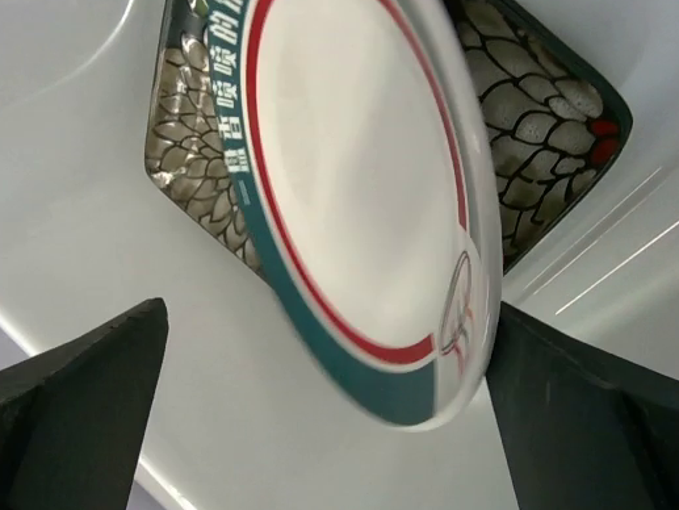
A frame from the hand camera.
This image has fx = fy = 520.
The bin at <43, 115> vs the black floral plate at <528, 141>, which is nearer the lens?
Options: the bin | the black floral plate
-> the black floral plate
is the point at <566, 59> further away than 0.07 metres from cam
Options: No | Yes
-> Yes
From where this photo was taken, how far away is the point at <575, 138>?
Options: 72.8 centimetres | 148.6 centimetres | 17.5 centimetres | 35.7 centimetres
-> 17.5 centimetres
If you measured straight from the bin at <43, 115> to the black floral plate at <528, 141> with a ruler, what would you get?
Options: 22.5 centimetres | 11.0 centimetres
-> 22.5 centimetres
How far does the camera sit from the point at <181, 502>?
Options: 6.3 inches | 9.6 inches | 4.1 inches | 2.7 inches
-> 9.6 inches
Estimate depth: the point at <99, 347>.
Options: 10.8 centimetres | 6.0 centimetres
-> 10.8 centimetres
